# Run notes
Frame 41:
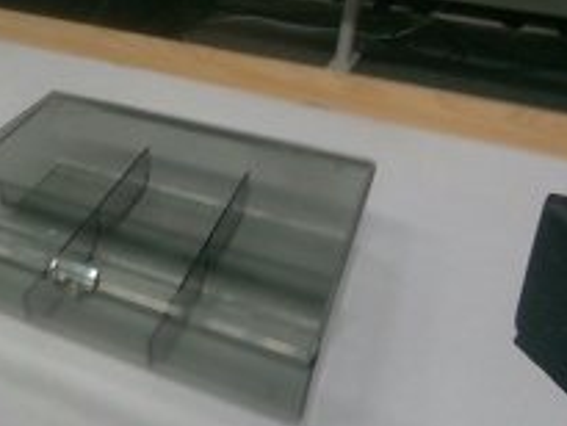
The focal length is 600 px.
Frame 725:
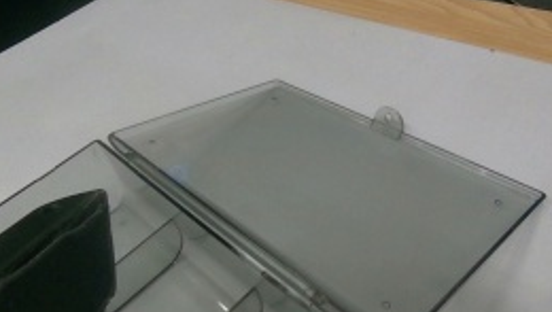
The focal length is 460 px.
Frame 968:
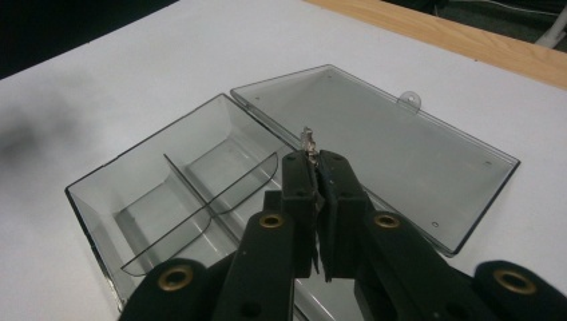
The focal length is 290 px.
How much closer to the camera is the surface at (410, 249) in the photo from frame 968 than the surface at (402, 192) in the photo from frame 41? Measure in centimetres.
30.2
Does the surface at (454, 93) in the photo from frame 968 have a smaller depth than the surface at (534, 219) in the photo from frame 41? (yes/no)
Yes
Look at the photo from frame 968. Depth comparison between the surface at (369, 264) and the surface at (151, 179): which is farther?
surface at (151, 179)
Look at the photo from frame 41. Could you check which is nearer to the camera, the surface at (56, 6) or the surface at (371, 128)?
surface at (371, 128)
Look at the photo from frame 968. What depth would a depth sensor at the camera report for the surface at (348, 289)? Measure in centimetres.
16.8
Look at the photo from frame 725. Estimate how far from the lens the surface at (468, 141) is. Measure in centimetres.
24.8
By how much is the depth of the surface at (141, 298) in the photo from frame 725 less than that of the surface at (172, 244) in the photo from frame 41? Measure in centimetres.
9.2
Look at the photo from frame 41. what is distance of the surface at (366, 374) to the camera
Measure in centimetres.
26.4
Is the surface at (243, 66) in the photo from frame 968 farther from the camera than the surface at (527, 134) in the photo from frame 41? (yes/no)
No
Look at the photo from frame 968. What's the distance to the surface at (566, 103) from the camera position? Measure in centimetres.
24.0
